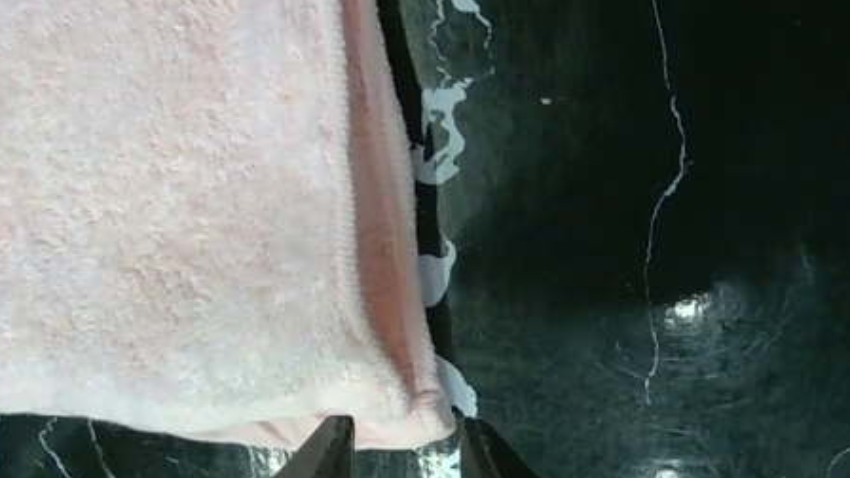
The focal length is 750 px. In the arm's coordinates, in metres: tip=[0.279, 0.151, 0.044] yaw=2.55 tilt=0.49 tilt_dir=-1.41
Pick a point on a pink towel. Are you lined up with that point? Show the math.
Pink towel: at (105, 160)
Spot straight below the gripper: (456, 351)
Offset right in the picture ≈ -0.084 m
Offset up in the picture ≈ 0.042 m
Picture right, in the arm's axes = (cos(yaw), sin(yaw)) = (cos(2.55), sin(2.55)) = (-0.830, 0.558)
Picture up, in the arm's axes = (-sin(yaw), cos(yaw)) = (-0.558, -0.830)
Move = offset right × picture right + offset up × picture up = -0.084 × (-0.830, 0.558) + 0.042 × (-0.558, -0.830) = (0.046, -0.082) m
Target = tip + move = (0.279, 0.151) + (0.046, -0.082) = (0.325, 0.069) m
Distance to move = √(0.046² + (-0.082)²) = 0.094 m
Lined up (within 0.02 m)? 0.094 ≥ 0.02, so no
